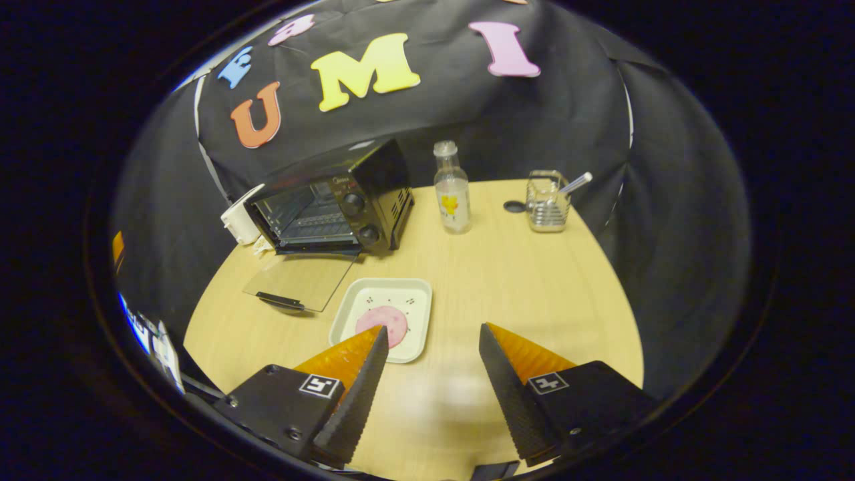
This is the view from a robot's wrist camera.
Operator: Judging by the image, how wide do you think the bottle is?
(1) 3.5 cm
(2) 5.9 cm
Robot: 2
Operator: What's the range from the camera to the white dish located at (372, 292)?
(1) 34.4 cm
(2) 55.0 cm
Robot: 1
